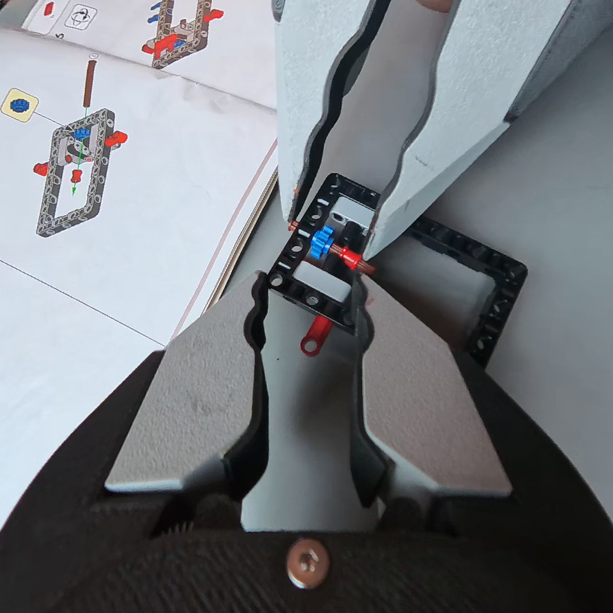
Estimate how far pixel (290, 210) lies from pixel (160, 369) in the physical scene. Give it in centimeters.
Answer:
8.2 centimeters
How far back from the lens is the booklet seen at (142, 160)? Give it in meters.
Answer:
0.184 meters
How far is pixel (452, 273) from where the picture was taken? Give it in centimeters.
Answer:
15.9 centimeters
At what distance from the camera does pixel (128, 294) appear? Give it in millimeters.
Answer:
168 millimeters
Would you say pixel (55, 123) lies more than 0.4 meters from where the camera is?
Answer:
No
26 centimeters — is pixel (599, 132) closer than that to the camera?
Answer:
Yes
